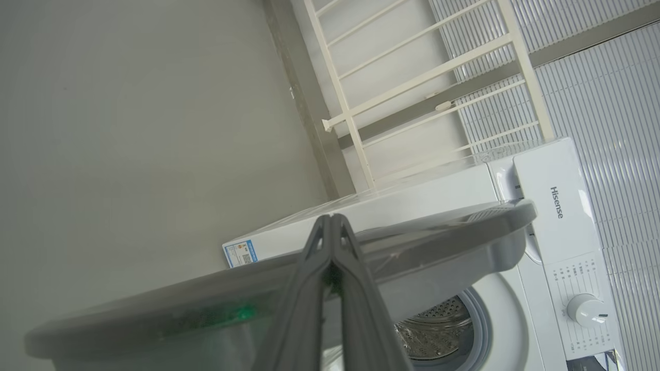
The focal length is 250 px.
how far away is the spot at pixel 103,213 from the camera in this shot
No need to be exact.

0.53 m

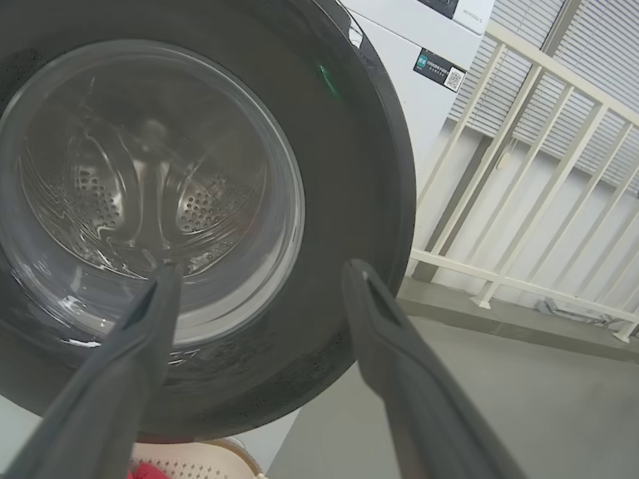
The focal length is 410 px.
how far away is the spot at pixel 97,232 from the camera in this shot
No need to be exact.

0.46 m

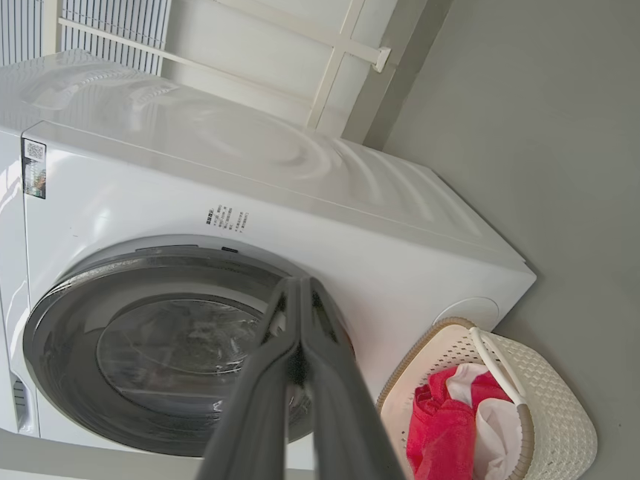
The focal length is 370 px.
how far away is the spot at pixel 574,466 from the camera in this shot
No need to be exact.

0.41 m

